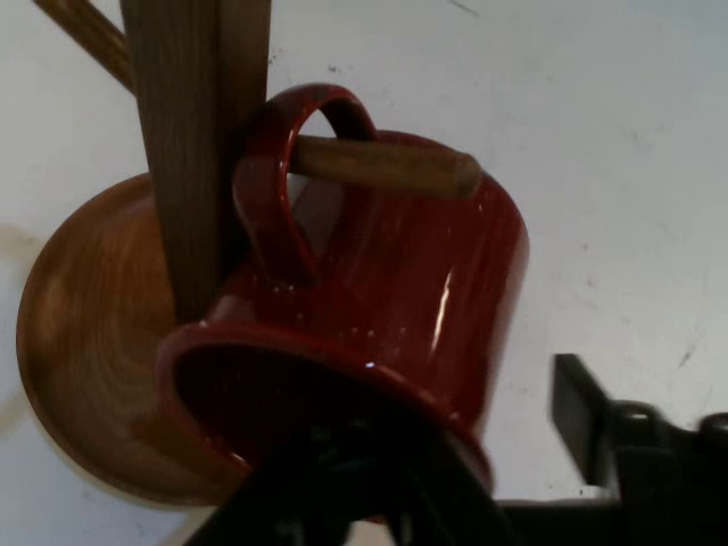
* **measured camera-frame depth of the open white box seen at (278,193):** Not in frame
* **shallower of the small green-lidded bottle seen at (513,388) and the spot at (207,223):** Can't see any small green-lidded bottle
